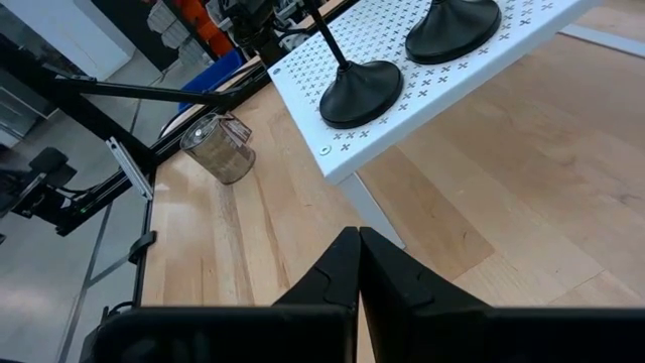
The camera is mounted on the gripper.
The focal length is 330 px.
(1) Range to the surface at (605, 293)? I need it in centimetres. A rough figure will do.
Solution: 22 cm
(2) The surface at (577, 287) closer than the surface at (213, 62)? Write 1 for yes and 0 for no.
Solution: 1
(3) So how far away from us is the surface at (112, 240) in this picture? I need it in centimetres. A rough figure will do.
Solution: 241 cm
(4) From the camera's point of view, which is nearer: the surface at (592, 144) or the surface at (330, 197)?
Solution: the surface at (592, 144)
(5) From this vantage point, how far off is the surface at (180, 37)? I need it in centimetres. A rough figure will do.
Solution: 236 cm
(6) How far is the surface at (213, 62) away from the surface at (605, 293)? I need it in centimetres. A rough figure will do.
Solution: 275 cm
